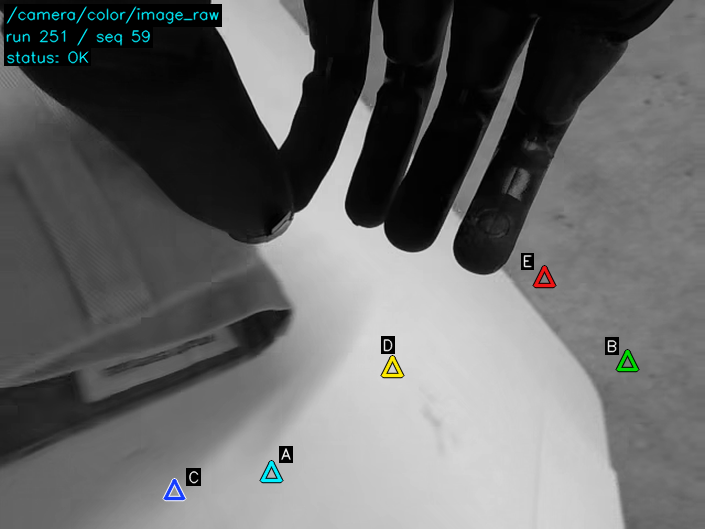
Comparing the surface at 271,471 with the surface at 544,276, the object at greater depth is the surface at 544,276.
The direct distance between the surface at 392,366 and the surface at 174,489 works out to 17.1 cm.
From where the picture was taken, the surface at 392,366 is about 30.7 cm away.
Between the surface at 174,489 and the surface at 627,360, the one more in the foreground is the surface at 174,489.
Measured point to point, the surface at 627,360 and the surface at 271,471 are 58.9 cm apart.
